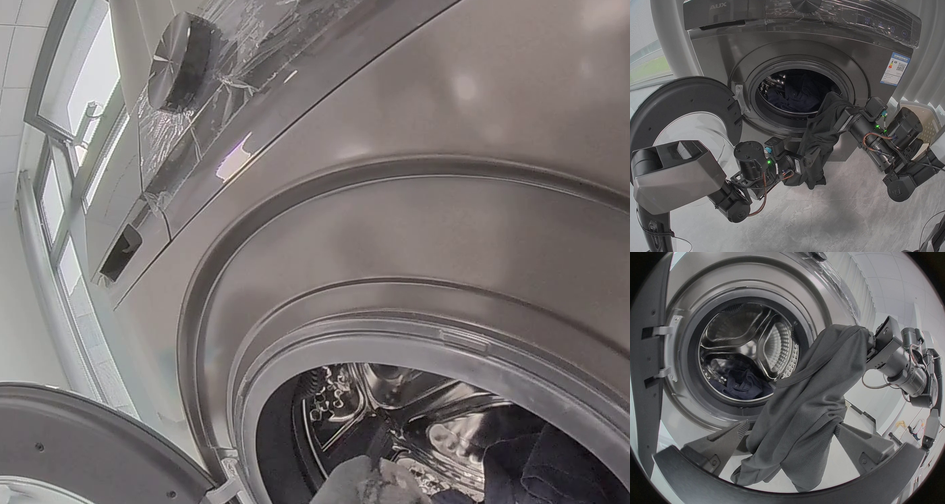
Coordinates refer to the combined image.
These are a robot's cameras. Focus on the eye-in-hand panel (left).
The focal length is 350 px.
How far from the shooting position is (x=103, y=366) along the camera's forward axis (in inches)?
108.92

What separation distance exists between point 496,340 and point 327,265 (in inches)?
3.44

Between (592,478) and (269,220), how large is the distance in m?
0.40

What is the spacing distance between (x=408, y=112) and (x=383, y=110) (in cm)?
1.0

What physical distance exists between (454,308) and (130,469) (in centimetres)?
30.6

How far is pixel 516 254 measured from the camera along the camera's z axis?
0.11 metres

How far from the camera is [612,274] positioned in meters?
0.09

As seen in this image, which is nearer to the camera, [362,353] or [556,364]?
[556,364]

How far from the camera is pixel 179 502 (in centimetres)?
26.2

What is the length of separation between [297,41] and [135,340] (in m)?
0.33

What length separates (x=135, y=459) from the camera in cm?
26.5

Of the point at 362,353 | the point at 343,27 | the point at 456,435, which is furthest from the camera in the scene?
the point at 456,435

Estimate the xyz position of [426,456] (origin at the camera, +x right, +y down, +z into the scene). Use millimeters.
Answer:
(178, 341, 504)

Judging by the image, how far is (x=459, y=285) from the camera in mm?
134

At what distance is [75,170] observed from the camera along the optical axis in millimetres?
2545

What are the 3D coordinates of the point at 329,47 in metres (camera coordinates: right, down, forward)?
(0.004, -0.084, 0.133)

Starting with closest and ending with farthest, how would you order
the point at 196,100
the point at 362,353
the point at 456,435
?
the point at 362,353 → the point at 196,100 → the point at 456,435

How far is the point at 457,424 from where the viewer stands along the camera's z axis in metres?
0.47

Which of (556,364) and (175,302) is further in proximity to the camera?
(175,302)

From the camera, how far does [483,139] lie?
10.7cm

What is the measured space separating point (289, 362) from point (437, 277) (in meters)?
0.10

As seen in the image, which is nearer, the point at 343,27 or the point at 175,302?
the point at 343,27

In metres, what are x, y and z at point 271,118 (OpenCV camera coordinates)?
(-0.021, -0.063, 0.160)
